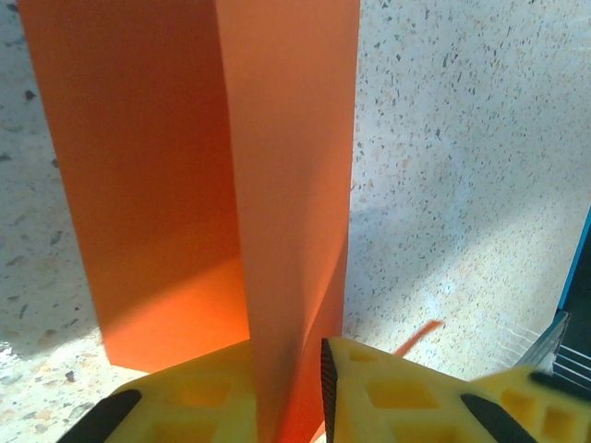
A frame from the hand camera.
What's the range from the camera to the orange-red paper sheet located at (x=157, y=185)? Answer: It's about 9.0cm away.
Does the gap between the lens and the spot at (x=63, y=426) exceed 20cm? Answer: no
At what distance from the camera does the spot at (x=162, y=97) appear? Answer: I'd say 8.3cm.
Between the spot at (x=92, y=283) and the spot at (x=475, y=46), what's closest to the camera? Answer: The spot at (x=92, y=283) is closest.
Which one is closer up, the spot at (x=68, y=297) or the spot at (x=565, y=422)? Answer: The spot at (x=68, y=297), it seems.
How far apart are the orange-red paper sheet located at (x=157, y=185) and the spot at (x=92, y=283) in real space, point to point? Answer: Around 3.0cm, point to point.
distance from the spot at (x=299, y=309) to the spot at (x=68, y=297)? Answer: It comes to 6.1cm.
